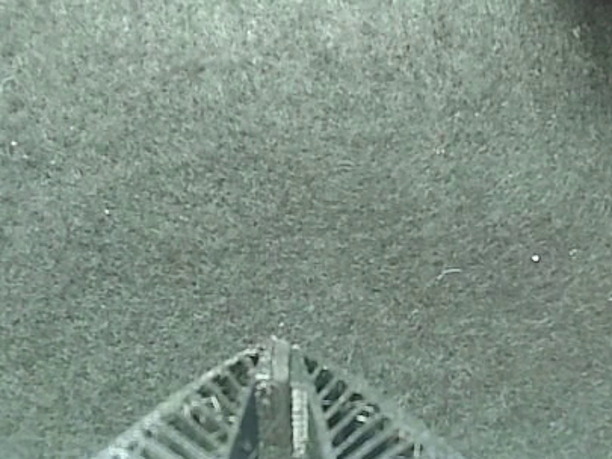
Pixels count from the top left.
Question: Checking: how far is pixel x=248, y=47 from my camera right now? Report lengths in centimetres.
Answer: 15.4

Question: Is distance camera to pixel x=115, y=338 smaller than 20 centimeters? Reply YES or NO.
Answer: YES

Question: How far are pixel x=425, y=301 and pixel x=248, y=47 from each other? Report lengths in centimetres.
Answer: 6.8

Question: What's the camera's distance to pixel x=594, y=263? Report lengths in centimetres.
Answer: 14.1

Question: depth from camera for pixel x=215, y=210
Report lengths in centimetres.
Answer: 14.8

